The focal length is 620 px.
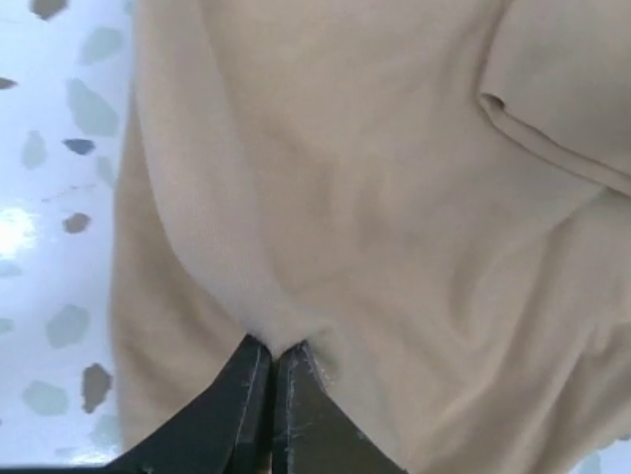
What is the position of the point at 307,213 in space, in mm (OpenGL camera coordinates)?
(-4, 10, -275)

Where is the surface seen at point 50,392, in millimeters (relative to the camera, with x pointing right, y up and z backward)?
(-109, -64, -252)

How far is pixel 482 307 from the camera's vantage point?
0.293 m

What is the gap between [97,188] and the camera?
255 millimetres

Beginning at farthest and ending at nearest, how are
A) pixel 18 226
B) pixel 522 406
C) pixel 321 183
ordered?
pixel 522 406 → pixel 321 183 → pixel 18 226

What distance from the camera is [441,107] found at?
287mm

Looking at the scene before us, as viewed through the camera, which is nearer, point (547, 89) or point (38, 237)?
point (38, 237)

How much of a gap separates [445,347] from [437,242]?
4.9 centimetres

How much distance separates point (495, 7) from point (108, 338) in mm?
231

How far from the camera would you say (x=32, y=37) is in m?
0.249

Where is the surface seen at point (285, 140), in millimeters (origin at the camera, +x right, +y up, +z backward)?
(-13, 42, -272)

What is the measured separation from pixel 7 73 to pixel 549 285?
257mm

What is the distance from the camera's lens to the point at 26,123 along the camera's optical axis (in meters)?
0.249

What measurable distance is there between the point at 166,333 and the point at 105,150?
0.263 feet

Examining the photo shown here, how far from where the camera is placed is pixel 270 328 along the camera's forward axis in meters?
0.145

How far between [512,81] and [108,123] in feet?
0.604

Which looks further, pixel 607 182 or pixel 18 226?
pixel 607 182

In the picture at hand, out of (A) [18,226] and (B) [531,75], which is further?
(B) [531,75]

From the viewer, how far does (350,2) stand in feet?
0.911

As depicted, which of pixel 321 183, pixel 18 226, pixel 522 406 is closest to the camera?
pixel 18 226

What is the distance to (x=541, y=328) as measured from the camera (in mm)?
299

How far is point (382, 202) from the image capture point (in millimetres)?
282
